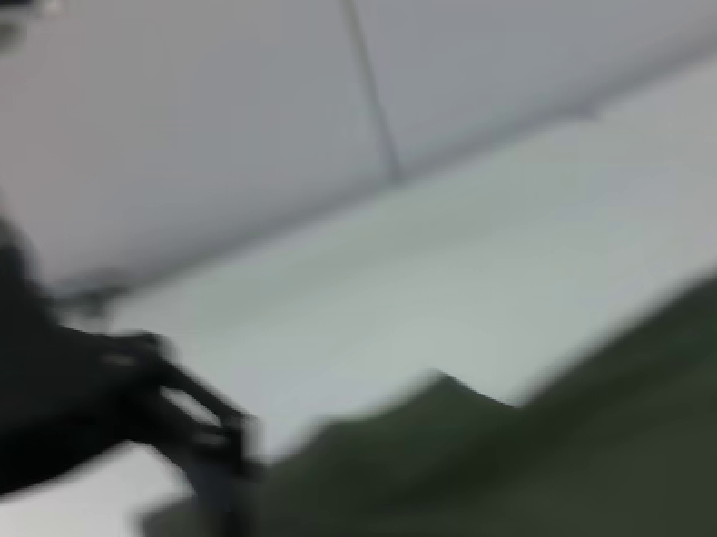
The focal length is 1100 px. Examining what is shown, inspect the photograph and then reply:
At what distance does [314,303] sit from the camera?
740mm

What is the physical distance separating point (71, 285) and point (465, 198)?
305 millimetres

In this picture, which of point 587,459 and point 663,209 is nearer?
point 587,459

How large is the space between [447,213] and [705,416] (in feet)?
1.093

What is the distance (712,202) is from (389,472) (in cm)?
30.2

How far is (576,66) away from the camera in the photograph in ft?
2.940

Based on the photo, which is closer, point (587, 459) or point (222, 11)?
point (587, 459)

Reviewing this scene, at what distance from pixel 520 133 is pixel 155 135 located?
295 millimetres

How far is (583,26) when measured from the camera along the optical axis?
88.4 cm

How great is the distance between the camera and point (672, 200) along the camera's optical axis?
0.718 meters

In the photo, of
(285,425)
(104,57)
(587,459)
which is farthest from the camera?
(104,57)

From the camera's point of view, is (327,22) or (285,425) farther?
(327,22)

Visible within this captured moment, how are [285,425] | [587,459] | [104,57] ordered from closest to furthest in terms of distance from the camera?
[587,459]
[285,425]
[104,57]

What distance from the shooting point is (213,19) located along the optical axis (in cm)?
79.6

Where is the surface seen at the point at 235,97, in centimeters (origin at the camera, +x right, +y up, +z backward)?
(-9.1, 12.7, -82.2)

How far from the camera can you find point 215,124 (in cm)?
82.6

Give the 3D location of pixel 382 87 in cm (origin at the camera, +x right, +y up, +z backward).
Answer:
(1.8, 13.9, -85.4)

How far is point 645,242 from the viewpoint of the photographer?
68.1 centimetres

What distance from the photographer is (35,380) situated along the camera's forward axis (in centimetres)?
32.5

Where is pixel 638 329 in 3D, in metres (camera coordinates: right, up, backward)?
(0.150, -0.033, -0.587)

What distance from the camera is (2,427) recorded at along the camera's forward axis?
1.030 feet

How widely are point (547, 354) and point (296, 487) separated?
156 mm

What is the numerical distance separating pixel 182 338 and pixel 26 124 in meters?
0.190
